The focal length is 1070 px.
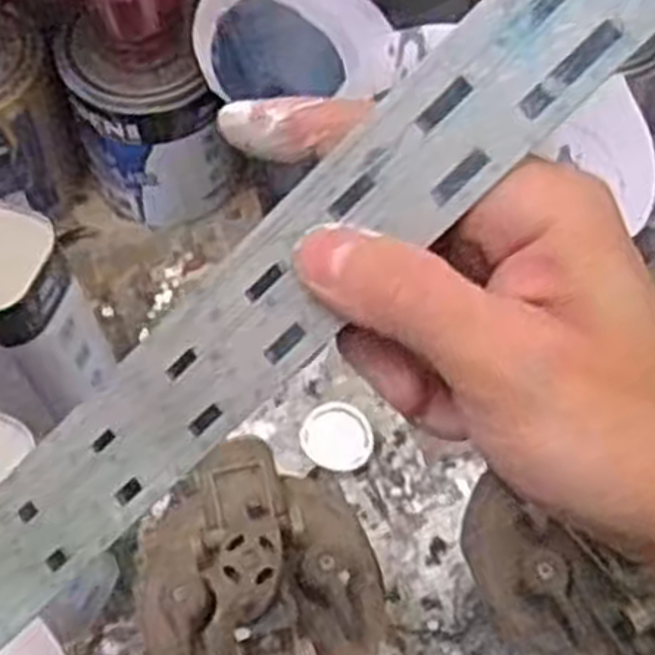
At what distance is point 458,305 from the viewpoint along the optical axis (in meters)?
0.23

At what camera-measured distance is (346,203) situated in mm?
252

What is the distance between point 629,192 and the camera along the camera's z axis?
657mm

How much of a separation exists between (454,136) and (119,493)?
12.5 centimetres

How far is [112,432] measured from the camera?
277mm

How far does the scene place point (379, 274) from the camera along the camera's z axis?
0.24 metres

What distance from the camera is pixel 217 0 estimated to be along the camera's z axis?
63.9 cm

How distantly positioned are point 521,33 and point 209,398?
11.6 centimetres

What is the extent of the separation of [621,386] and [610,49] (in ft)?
0.24

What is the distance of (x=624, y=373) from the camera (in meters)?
0.24

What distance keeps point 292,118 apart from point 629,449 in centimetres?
10.7

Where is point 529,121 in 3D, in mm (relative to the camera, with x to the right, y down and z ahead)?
(46, -47, 239)

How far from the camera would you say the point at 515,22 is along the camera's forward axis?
235mm

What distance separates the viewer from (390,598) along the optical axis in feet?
2.06

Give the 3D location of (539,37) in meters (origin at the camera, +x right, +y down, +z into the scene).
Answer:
(0.047, -0.065, 0.235)

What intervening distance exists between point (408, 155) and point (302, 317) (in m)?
0.05

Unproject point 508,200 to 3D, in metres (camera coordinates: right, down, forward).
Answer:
(0.042, -0.029, 0.243)
